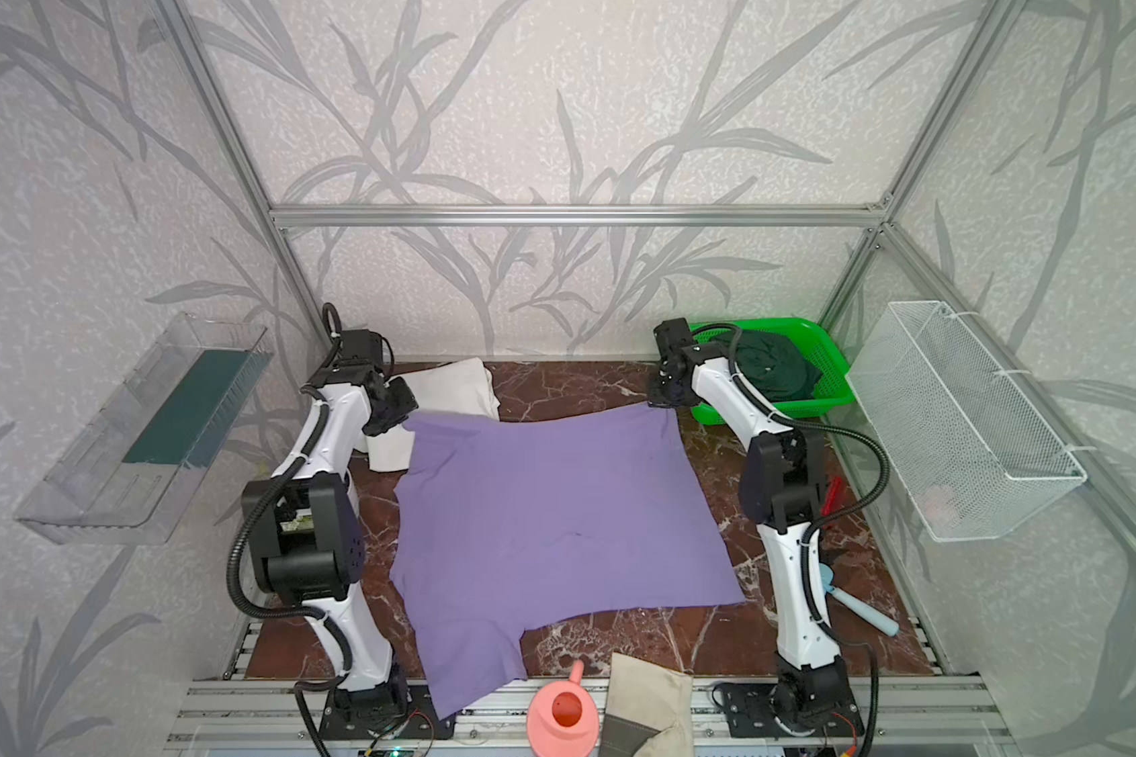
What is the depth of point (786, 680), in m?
0.667
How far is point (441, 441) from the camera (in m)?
1.034
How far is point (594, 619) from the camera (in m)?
0.840
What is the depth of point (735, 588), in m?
0.887
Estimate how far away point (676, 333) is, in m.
0.892
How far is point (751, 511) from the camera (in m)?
0.664
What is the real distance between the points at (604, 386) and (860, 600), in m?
0.648
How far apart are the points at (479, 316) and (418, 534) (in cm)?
53.2
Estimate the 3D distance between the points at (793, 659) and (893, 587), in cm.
36.0
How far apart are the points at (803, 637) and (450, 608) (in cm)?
54.3
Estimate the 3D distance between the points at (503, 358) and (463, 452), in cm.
32.8
